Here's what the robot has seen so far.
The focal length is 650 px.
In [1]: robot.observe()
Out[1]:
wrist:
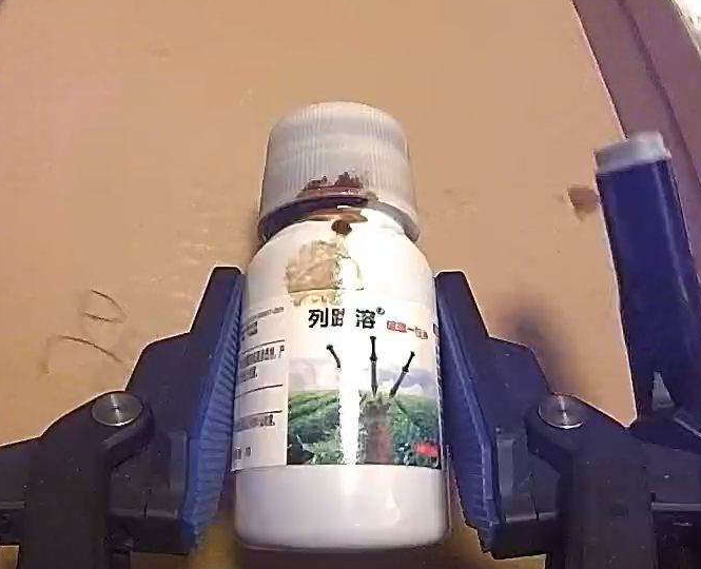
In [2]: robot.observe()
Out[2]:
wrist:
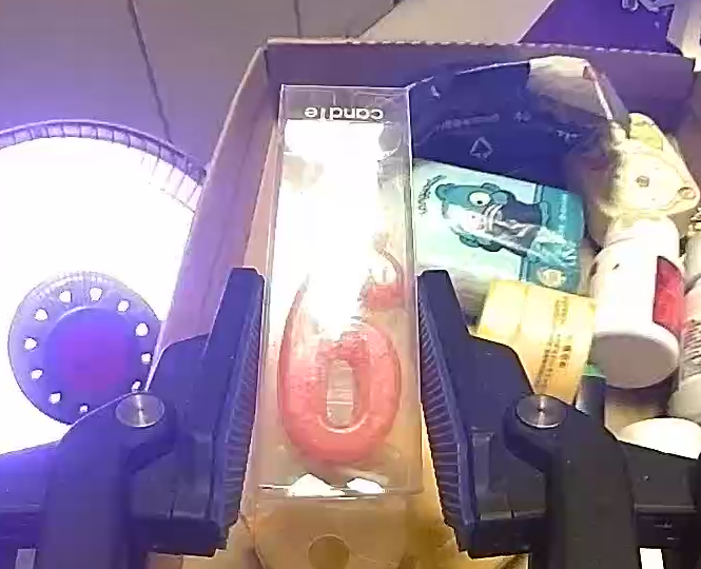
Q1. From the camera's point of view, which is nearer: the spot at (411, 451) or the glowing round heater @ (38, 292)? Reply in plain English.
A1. The spot at (411, 451) is closest.

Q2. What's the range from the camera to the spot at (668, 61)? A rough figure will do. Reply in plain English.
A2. It's 250 millimeters away.

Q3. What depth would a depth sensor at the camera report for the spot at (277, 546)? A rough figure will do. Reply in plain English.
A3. Around 118 millimeters.

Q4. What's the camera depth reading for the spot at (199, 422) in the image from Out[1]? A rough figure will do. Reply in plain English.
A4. 83 millimeters.

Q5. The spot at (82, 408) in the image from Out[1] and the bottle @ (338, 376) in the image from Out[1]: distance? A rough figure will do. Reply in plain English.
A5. My estimate is 35 millimeters.

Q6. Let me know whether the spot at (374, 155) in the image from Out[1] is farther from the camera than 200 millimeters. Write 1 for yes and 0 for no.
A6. 0

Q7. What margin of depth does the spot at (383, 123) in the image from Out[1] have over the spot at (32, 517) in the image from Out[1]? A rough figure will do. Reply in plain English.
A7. About 52 millimeters.

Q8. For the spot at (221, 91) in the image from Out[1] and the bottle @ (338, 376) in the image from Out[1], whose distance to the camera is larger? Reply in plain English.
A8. That's the spot at (221, 91) in the image from Out[1].

